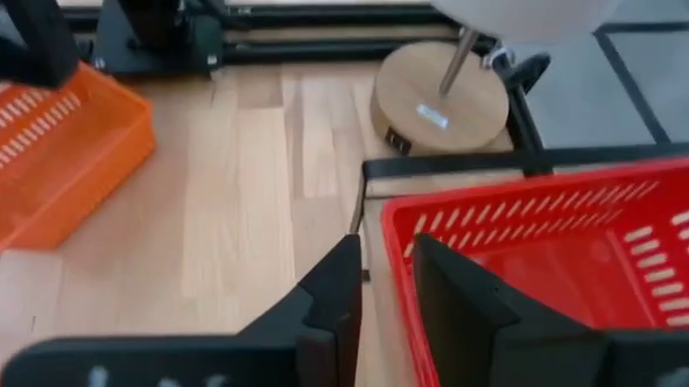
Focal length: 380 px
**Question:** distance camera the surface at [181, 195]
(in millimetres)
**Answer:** roughly 345 millimetres

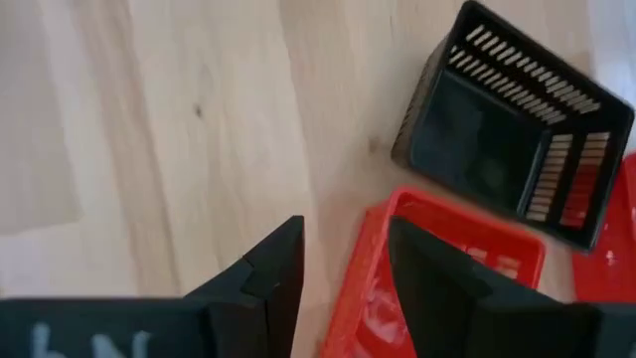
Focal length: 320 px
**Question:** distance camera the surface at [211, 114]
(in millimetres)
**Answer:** roughly 212 millimetres

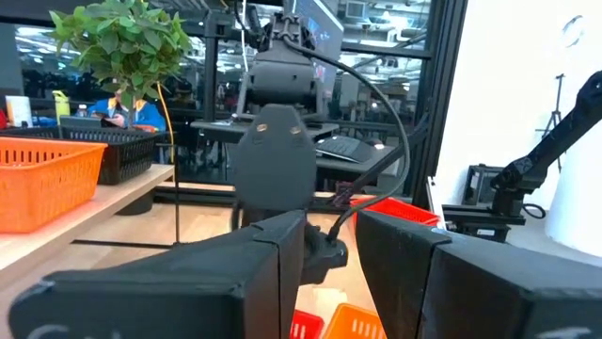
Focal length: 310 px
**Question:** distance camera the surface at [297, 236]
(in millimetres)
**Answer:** roughly 85 millimetres

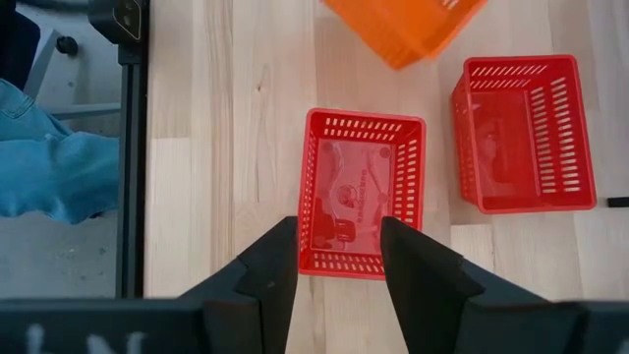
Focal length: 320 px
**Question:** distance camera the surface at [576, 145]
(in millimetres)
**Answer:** roughly 300 millimetres

